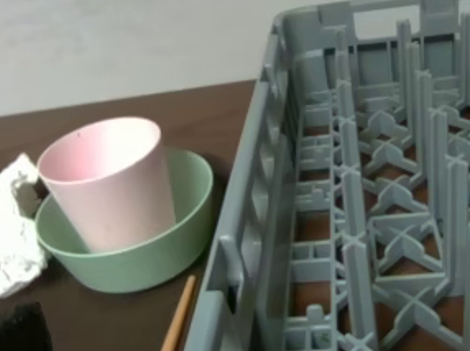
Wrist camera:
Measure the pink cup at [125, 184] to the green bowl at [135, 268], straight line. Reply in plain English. My estimate is 5.3 centimeters.
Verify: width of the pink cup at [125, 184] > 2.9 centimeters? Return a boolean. true
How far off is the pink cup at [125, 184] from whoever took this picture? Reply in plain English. Its depth is about 30.5 centimeters.
